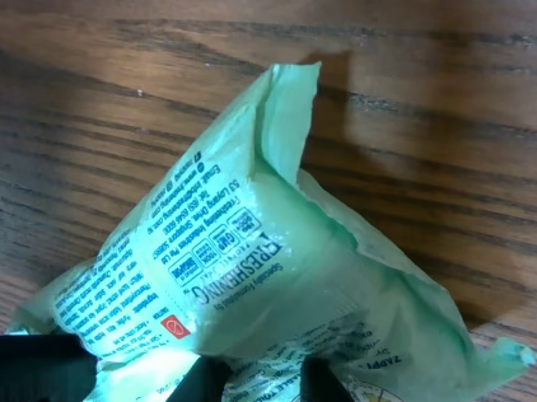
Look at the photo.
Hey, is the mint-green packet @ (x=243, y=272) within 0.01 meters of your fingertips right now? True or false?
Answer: false
